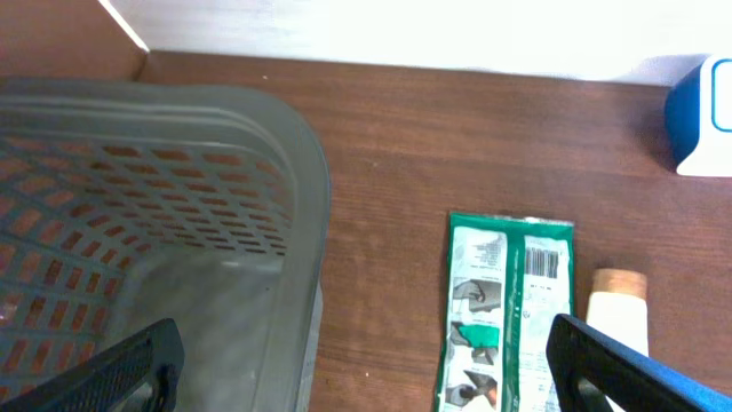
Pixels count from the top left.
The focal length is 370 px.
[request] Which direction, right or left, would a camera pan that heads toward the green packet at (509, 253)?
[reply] right
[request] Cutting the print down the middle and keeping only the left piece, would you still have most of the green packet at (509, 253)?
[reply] no
